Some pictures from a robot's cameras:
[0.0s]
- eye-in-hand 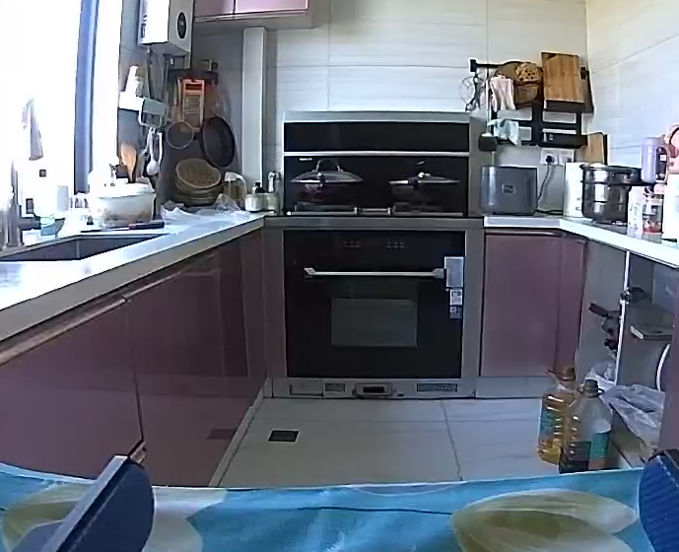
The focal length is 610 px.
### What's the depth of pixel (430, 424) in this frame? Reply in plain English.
From the lens, pixel (430, 424) is about 7.7 feet away.

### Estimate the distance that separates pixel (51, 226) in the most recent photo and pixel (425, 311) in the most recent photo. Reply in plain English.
The straight-line distance between pixel (51, 226) in the most recent photo and pixel (425, 311) in the most recent photo is 5.0 feet.

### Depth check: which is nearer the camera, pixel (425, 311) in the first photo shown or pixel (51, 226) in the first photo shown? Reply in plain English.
Out of pixel (425, 311) in the first photo shown and pixel (51, 226) in the first photo shown, closest to the camera is pixel (51, 226) in the first photo shown.

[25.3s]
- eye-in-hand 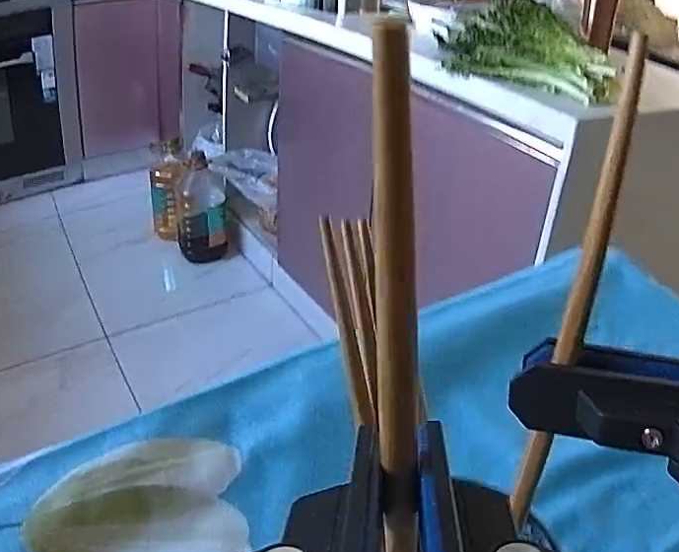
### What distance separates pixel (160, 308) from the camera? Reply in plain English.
The camera's distance to pixel (160, 308) comes out to 5.6 feet.

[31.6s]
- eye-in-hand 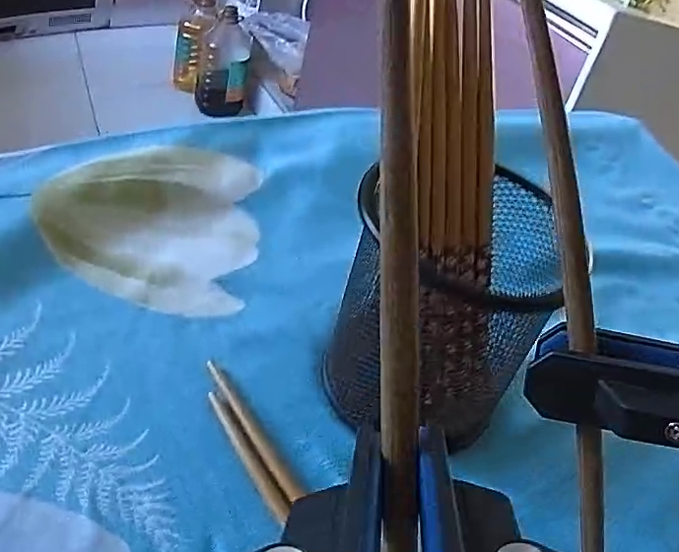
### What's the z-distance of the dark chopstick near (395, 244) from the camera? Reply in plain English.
The depth of the dark chopstick near (395, 244) is 0.4 feet.

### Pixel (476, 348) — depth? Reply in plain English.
Seen from the camera, pixel (476, 348) lies at a depth of 0.7 feet.

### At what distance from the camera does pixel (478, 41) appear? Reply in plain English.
Pixel (478, 41) lies at roughly 0.7 feet from the camera.

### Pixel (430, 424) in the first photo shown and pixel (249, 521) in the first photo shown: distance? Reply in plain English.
The straight-line distance between pixel (430, 424) in the first photo shown and pixel (249, 521) in the first photo shown is 6.8 feet.

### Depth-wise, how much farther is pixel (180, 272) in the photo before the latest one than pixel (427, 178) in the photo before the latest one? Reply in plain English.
Along the viewing axis, pixel (180, 272) in the photo before the latest one lies beyond pixel (427, 178) in the photo before the latest one by 2.8 feet.

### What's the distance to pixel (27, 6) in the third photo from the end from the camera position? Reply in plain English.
The depth at pixel (27, 6) in the third photo from the end is 5.9 feet.

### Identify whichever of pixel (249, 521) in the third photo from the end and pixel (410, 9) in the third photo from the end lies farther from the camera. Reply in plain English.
Looking at pixel (249, 521) in the third photo from the end and pixel (410, 9) in the third photo from the end, the one further back is pixel (410, 9) in the third photo from the end.

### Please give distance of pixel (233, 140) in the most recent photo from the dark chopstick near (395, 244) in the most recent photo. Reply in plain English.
The straight-line distance between pixel (233, 140) in the most recent photo and the dark chopstick near (395, 244) in the most recent photo is 0.9 feet.

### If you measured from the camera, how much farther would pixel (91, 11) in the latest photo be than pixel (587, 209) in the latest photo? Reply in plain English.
The depth offset of pixel (91, 11) in the latest photo relative to pixel (587, 209) in the latest photo is 5.6 feet.

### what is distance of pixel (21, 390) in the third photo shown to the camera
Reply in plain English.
Pixel (21, 390) in the third photo shown is at a depth of 0.7 feet.

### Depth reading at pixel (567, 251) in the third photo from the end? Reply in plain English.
In camera coordinates, pixel (567, 251) in the third photo from the end has a depth of 7.9 feet.

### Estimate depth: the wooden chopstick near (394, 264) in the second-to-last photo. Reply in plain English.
The depth at the wooden chopstick near (394, 264) in the second-to-last photo is 0.4 feet.

